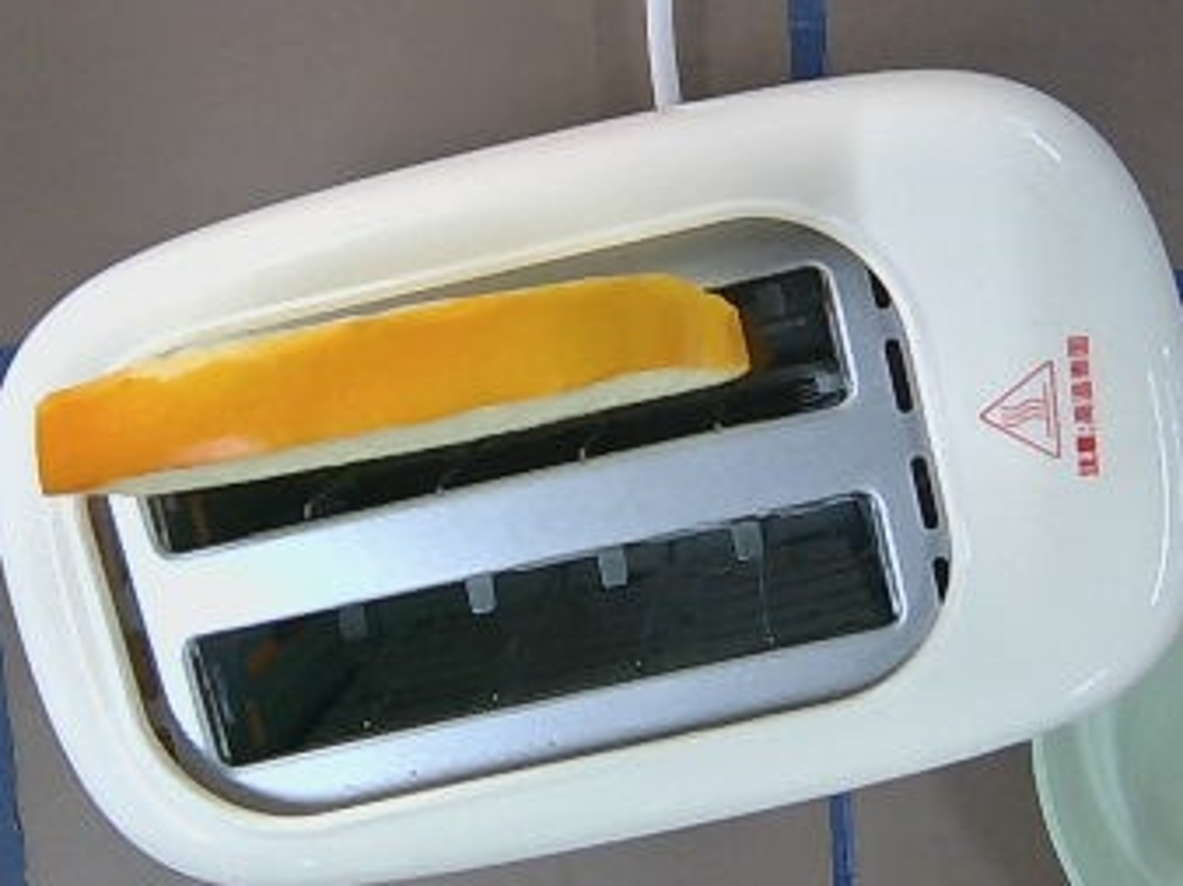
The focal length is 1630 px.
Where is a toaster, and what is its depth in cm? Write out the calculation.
Pixel: (894, 551)
Opposite edges: (528, 142), (676, 823)
Apparent size = √((676 − 528)² + (823 − 142)²) = 697 px
Physical size ≈ 12.7 cm
Distance = focal length × physical size ÷ apparent size = 1630 × 12.7 ÷ 697 = 29.7 cm
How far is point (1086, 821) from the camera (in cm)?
44.7
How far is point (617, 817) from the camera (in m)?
0.30
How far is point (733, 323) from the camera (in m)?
0.28
